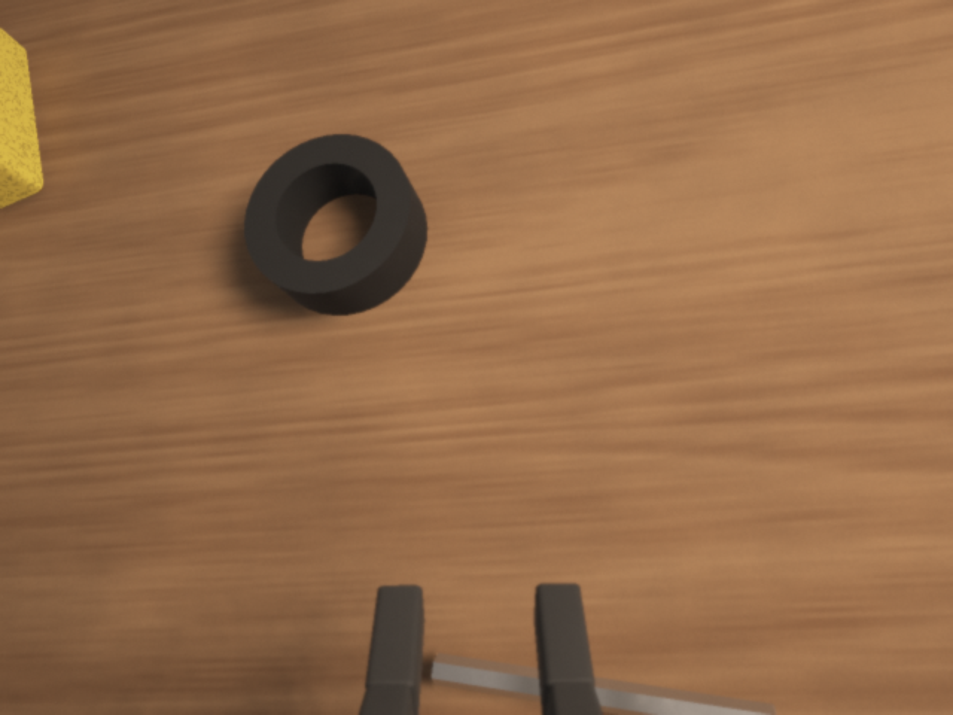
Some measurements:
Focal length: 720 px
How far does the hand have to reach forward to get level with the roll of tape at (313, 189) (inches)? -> 5.3 inches
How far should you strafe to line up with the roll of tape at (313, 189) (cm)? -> left 5.1 centimeters
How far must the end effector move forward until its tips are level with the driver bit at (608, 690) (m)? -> 0.016 meters
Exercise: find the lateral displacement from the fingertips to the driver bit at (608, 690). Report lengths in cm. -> right 3.1 centimeters
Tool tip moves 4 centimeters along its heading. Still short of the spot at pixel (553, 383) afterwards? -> yes
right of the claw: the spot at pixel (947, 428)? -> yes
